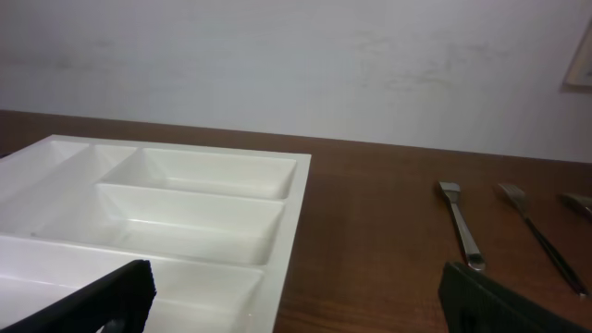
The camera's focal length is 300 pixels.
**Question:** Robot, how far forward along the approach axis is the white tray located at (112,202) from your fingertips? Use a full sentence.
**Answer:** The approach depth from the fingertips to the white tray located at (112,202) is about 25 cm.

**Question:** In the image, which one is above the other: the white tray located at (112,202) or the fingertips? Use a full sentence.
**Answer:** In the image, the white tray located at (112,202) is above the fingertips.

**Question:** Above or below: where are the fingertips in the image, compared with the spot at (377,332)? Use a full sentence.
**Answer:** The fingertips appear above the spot at (377,332) in the image.

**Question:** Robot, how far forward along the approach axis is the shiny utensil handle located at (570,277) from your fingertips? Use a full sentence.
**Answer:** The approach depth from the fingertips to the shiny utensil handle located at (570,277) is about 17 cm.

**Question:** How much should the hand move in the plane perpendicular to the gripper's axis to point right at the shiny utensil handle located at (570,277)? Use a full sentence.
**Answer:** The horizontal and vertical correction to target the shiny utensil handle located at (570,277) is 29 cm right and 17 cm down.

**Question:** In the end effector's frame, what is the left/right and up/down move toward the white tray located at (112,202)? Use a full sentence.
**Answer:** The in-plane displacement from the gripper axis to the white tray located at (112,202) amounts to 23 cm left and 13 cm down.

